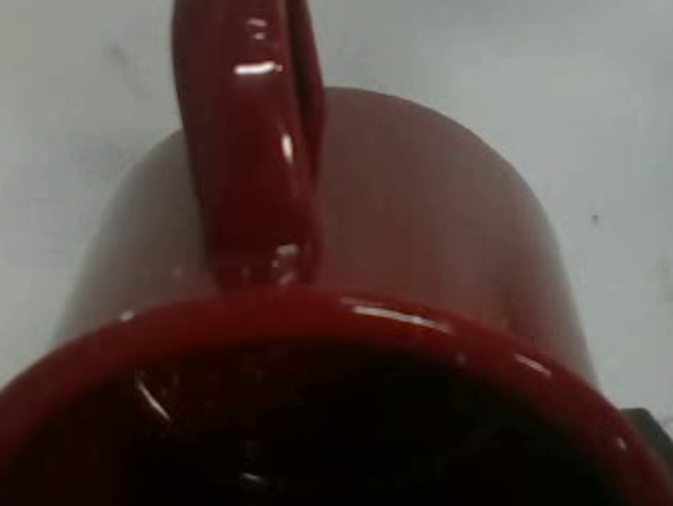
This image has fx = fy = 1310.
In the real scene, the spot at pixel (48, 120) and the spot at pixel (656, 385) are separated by 151 mm, point to point.
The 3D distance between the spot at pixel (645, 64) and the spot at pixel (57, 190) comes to 136 mm.
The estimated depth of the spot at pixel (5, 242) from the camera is 313 mm.
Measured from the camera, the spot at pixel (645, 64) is 276 mm away.
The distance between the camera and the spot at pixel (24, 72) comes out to 301 mm.
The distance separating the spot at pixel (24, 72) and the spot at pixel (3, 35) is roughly 9 mm.
